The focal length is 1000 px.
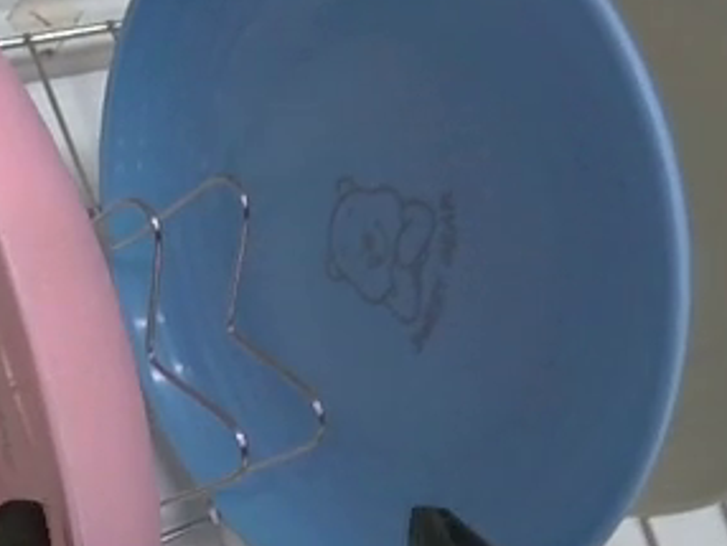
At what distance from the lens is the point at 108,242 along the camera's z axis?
0.310 metres

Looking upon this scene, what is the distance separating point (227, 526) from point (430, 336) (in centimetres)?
10.9

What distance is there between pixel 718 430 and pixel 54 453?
8.35 inches

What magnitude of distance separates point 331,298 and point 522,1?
0.292 ft

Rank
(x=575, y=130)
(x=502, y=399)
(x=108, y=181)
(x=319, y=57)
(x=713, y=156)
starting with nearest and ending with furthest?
(x=575, y=130), (x=502, y=399), (x=319, y=57), (x=713, y=156), (x=108, y=181)

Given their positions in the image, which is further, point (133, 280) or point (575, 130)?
point (133, 280)

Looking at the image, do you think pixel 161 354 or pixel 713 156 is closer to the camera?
pixel 713 156

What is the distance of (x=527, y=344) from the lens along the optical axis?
22.2cm

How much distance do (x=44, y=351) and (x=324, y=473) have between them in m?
0.160

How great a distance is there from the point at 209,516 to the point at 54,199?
22.4cm

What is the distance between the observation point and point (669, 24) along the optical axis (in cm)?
28.4

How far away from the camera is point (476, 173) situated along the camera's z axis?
0.227 m

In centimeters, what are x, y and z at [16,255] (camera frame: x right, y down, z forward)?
(-4.4, -0.2, 12.4)

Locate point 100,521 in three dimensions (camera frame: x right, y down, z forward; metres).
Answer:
(-0.035, 0.033, 0.127)

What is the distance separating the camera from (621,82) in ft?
0.642

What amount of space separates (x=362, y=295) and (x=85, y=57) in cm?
16.9

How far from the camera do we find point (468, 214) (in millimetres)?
229

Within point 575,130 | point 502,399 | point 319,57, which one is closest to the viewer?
point 575,130

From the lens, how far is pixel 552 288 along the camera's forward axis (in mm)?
215

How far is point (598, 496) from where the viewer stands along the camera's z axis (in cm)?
21.3

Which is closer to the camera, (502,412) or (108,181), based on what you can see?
(502,412)

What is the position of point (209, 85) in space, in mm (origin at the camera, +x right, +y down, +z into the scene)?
(-42, -50, 278)

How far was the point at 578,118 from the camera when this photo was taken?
205 millimetres
